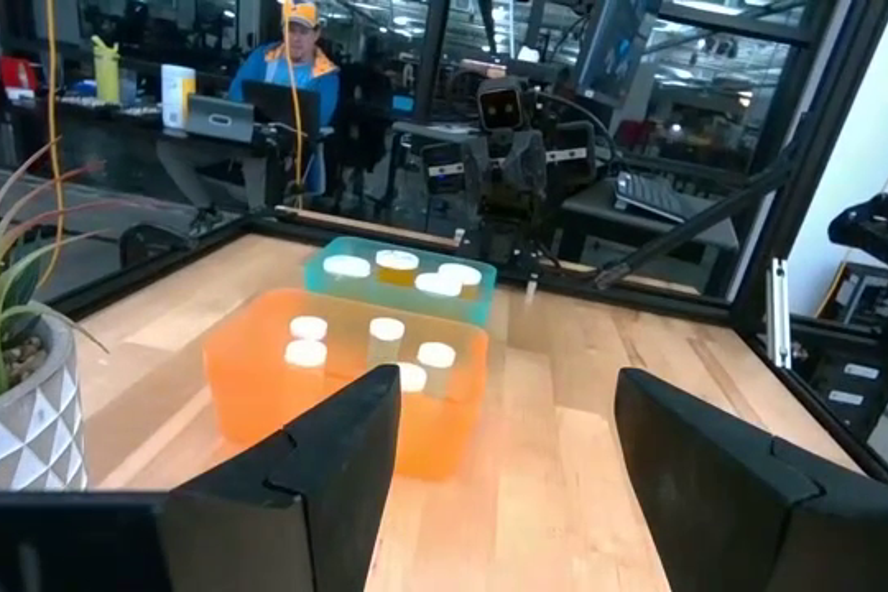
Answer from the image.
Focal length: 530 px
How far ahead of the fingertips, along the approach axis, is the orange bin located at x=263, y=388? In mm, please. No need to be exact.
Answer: about 210 millimeters
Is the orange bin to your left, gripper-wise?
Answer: yes
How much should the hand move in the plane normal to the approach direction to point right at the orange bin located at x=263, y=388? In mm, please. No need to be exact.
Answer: 141 millimeters to the left, then 117 millimeters down
